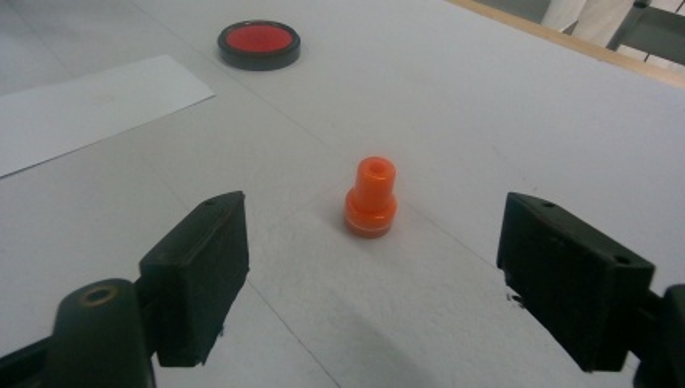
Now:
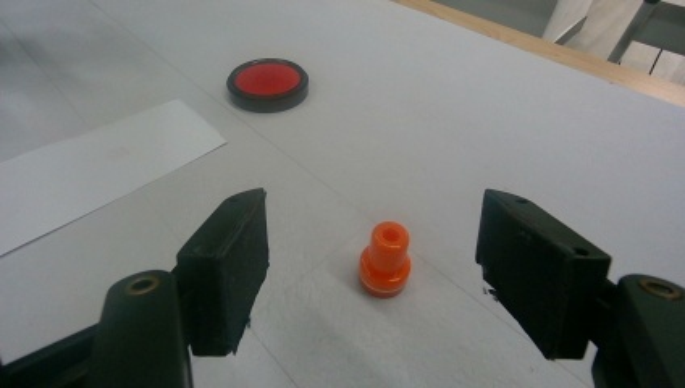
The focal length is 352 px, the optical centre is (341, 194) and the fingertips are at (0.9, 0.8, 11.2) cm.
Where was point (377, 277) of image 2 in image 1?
[362, 213]
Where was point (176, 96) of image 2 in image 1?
[165, 51]
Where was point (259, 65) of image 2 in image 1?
[251, 26]
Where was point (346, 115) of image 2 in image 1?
[338, 76]
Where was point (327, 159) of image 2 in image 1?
[316, 114]
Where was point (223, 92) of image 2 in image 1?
[213, 50]
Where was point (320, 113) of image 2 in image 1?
[312, 74]
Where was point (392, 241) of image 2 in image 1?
[378, 173]
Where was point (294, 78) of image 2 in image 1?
[286, 39]
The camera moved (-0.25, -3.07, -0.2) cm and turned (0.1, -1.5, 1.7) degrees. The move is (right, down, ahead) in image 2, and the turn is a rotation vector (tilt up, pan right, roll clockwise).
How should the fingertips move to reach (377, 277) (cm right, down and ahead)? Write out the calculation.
Match in image 1: (362, 213)
Lens distortion: small
Corrected for the turn = (362, 213) rotated by (-0.1, 1.5, -1.7) degrees = (372, 213)
Shift in y = 213 − 277 = -64 px
Pixels from centre = 213 − 194 = 19 px
Depth = (focal length × move down − pixels from centre × move ahead) ÷ shift = (352 × (-3.07) − 19 × (-0.2)) ÷ (-64) = (-1080.64 − (-3.8)) ÷ (-64) = -1076.84 ÷ (-64) = 16.8 cm
Right of the camera = (x − centre x) × depth ÷ focal length = (377 − 341) × 16.8 ÷ 352 = 1.7 cm
Down from the camera = (y − centre y) × depth ÷ focal length = (277 − 194) × 16.8 ÷ 352 = 4.0 cm
Offset = (right, down, depth) − fingertips = (1.7, 4.0, 16.8) − (0.9, 0.8, 11.2) = (0.8, 3.2, 5.6) cm
Would closing now pinch that exact spot? no
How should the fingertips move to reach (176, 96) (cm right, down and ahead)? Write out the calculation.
Match in image 1: (165, 51)
Lens distortion: small
Corrected for the turn = (165, 51) rotated by (-0.1, 1.5, -1.7) degrees = (172, 59)
Shift in y = 59 − 96 = -37 px
Pixels from centre = 59 − 194 = -135 px
Depth = (focal length × move down − pixels from centre × move ahead) ÷ shift = (352 × (-3.07) − (-135) × (-0.2)) ÷ (-37) = (-1080.64 − 27) ÷ (-37) = -1107.64 ÷ (-37) = 29.9 cm
Right of the camera ≈ -14.1 cm
Down from the camera ≈ -8.5 cm
Offset = (right, down, depth) − fingertips = (-14.1, -8.5, 29.9) − (0.9, 0.8, 11.2) = (-15.0, -9.3, 18.7) cm
Would closing now pinch that exact spot? no
